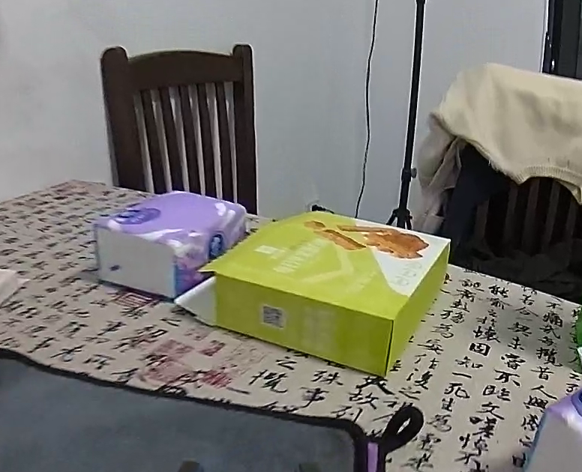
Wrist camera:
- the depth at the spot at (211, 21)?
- 119.1 cm
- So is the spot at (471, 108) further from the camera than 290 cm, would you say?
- no
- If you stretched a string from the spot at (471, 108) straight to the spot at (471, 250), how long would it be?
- 35.7 cm
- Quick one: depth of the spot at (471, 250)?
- 135.5 cm
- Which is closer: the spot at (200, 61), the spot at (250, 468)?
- the spot at (250, 468)
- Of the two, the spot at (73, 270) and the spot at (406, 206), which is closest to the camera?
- the spot at (73, 270)
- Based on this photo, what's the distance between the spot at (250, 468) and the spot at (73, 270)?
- 36.6 cm
